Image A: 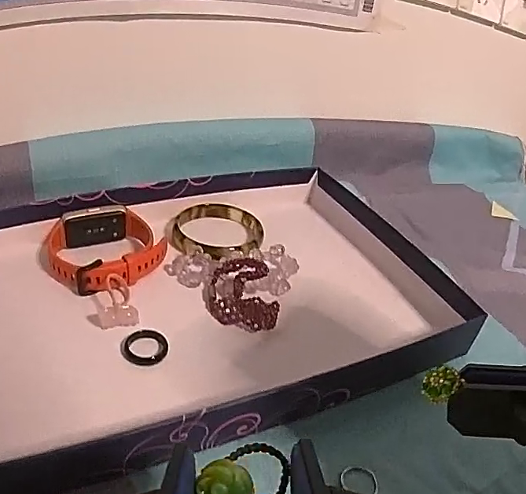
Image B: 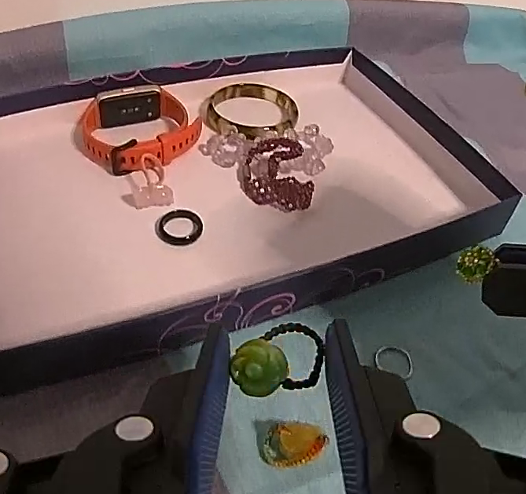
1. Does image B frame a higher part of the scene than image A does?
no
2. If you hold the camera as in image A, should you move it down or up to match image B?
down
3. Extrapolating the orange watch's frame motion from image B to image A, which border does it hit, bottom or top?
bottom
